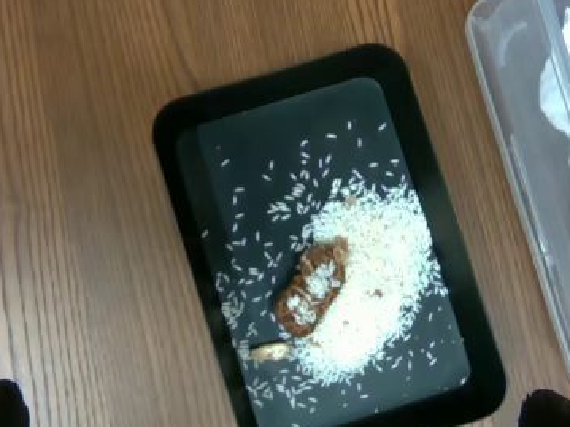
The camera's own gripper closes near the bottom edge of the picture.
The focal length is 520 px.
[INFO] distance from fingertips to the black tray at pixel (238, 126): 0.32 m
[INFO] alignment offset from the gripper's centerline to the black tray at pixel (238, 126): left by 0.03 m and down by 0.03 m
